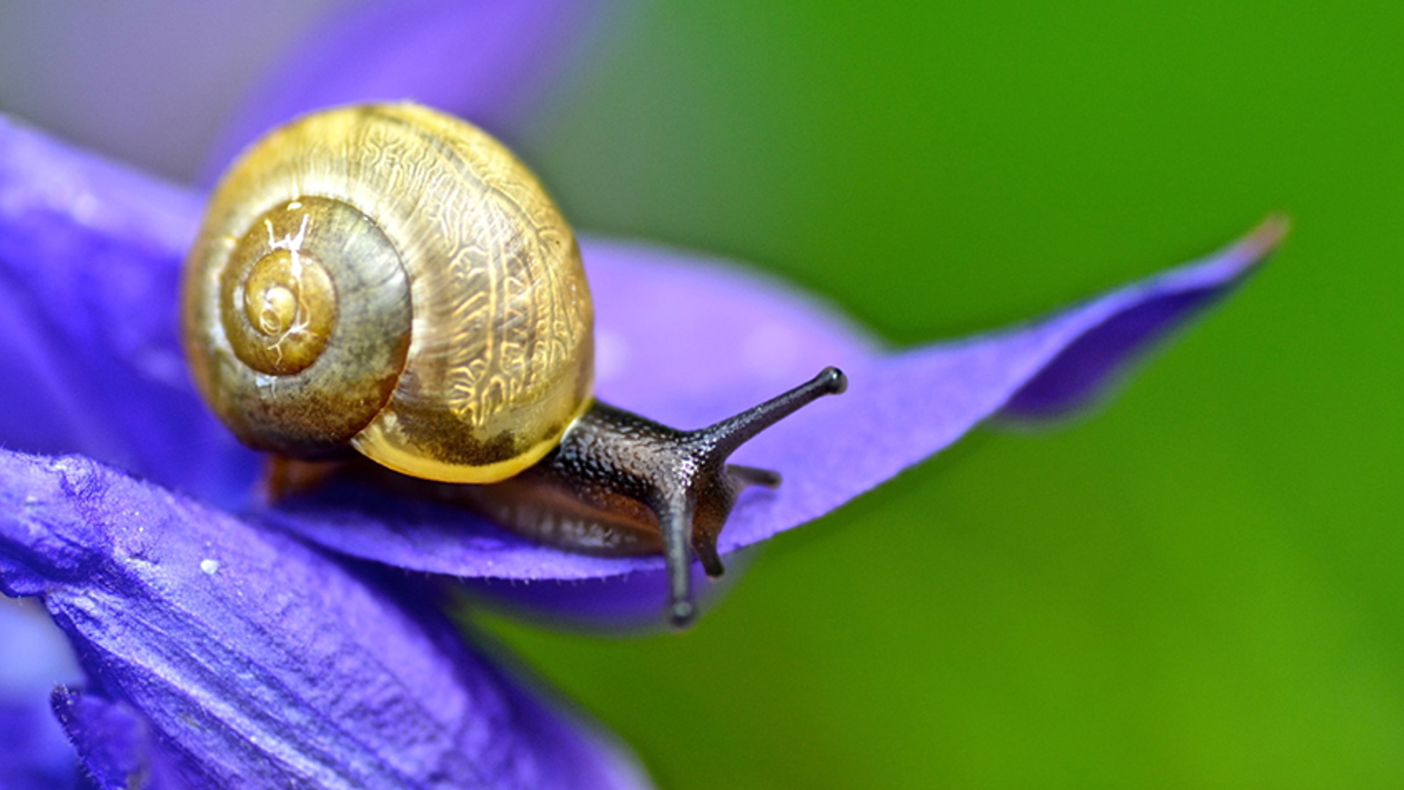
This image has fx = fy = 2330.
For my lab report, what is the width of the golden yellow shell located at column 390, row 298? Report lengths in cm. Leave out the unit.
1.4
